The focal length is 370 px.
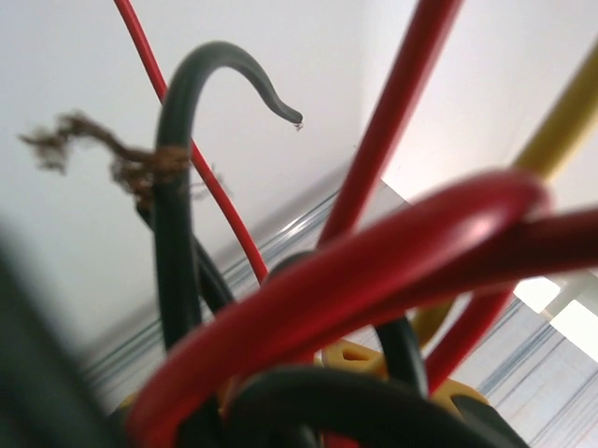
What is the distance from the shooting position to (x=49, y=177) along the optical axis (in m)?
0.546

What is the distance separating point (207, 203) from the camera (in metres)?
0.808

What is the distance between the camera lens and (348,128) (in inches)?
36.66

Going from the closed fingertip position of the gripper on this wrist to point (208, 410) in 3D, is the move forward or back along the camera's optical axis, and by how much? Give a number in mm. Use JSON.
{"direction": "back", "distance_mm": 33}

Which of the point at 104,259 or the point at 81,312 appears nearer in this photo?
the point at 104,259

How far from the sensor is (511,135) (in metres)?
0.832

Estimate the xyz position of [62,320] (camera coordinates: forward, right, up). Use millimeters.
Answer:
(762, -493, -209)

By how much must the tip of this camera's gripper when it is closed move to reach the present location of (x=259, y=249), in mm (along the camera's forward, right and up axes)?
(851, -94, -38)

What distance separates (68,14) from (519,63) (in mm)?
782

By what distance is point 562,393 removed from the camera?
2.302ft

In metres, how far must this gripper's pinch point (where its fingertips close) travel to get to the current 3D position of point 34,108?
0.547

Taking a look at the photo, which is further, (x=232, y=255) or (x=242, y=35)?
(x=232, y=255)

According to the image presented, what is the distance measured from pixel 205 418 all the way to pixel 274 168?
819 mm

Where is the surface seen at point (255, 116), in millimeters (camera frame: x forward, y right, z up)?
(723, -79, 210)

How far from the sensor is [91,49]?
1.550 ft

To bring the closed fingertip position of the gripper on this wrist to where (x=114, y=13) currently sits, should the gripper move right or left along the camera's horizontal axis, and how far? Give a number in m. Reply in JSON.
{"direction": "left", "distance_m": 0.234}

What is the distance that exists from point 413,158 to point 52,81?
835 mm

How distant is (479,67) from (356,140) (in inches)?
13.11

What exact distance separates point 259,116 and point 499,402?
0.743m

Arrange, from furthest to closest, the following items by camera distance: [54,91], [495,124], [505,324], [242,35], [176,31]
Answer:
[495,124] > [505,324] > [242,35] > [176,31] > [54,91]

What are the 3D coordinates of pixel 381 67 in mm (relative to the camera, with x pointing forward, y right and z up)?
(849, 202, 361)

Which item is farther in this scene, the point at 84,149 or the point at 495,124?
the point at 495,124

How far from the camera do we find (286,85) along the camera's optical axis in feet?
2.350

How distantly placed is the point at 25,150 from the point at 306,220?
2.051 ft

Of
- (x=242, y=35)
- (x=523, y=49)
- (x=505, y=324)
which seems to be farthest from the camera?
(x=505, y=324)

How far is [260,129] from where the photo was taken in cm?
75.3

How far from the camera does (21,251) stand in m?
0.598
